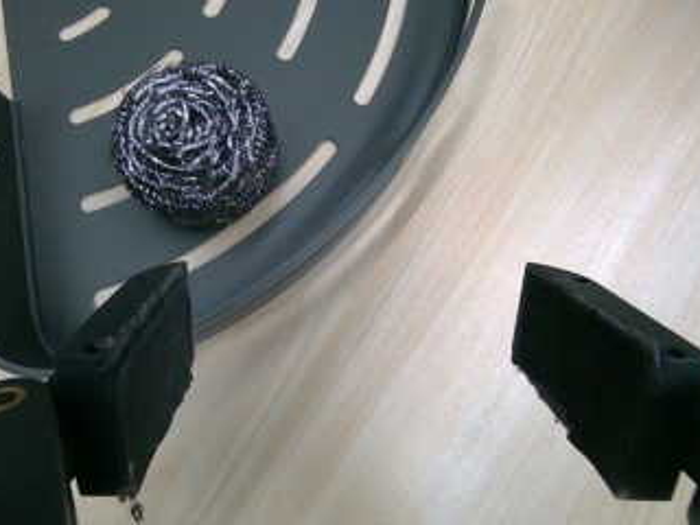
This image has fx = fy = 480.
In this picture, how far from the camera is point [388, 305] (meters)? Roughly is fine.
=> 0.19
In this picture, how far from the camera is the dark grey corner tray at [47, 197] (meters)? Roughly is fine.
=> 0.19
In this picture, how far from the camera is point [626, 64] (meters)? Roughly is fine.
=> 0.23
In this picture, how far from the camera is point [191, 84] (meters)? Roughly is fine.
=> 0.16
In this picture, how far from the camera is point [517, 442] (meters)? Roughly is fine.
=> 0.19
